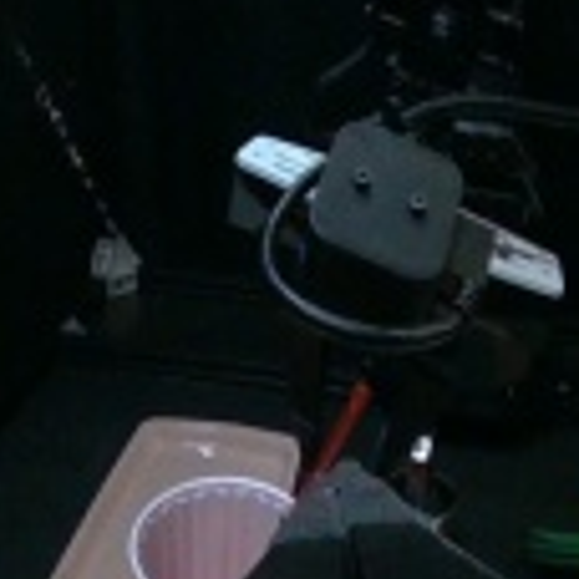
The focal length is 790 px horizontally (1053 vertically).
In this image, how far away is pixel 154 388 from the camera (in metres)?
0.792

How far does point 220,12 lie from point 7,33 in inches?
10.61

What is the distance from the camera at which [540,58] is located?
3.014ft

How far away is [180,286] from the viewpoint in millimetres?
974

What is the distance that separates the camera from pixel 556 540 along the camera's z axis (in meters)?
0.587

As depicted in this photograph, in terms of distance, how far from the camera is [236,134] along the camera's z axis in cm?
100.4

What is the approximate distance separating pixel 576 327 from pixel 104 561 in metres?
0.618

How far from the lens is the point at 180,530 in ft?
1.448

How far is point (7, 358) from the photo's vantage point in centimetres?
81.2

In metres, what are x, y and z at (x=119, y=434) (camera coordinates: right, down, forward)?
(-0.156, 0.101, 0.723)

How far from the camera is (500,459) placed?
706 millimetres

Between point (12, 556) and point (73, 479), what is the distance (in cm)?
8.9

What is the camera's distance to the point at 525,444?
0.729m

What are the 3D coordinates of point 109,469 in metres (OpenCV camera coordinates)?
(-0.157, 0.118, 0.680)

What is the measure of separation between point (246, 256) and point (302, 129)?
0.481 ft

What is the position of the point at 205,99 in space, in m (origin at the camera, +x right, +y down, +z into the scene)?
(-0.103, -0.175, 1.000)

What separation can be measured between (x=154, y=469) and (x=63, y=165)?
0.361m
